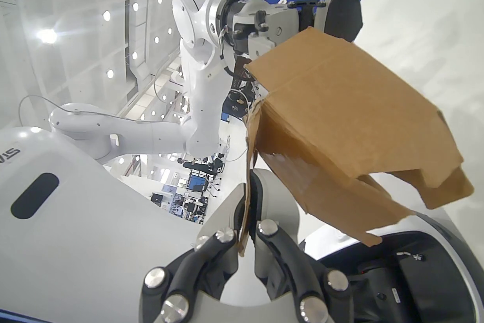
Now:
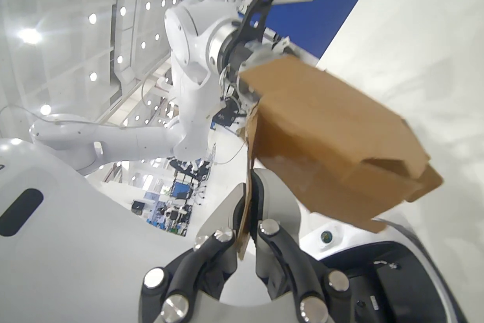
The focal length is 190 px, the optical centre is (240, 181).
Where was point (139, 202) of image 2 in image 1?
[157, 195]
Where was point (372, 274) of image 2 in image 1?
[394, 266]
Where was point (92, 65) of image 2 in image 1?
[108, 62]
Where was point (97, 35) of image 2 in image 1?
[112, 33]
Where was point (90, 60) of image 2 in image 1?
[106, 58]
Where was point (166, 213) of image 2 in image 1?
[183, 205]
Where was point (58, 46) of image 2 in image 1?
[75, 45]
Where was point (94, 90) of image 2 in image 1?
[111, 87]
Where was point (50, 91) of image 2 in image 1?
[70, 89]
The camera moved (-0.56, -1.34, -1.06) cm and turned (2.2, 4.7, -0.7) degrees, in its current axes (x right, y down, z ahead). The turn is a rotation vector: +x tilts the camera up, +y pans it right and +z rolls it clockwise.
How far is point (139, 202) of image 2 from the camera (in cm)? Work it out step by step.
In image 1: (157, 195)
Lens distortion: small
With the camera's turn undone = (157, 195) rotated by (-2.2, -4.7, 0.7) degrees = (137, 202)
Parallax in x = 137 - 139 = -2 px, too small to triangulate
Estimated depth ≈ 417.8 cm
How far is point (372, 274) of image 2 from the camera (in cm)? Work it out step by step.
In image 1: (394, 266)
Lens distortion: small
With the camera's turn undone = (394, 266) rotated by (-2.2, -4.7, 0.7) degrees = (371, 271)
Parallax in y = 271 - 274 = -3 px, too small to triangulate
Estimated depth ≈ 60.7 cm
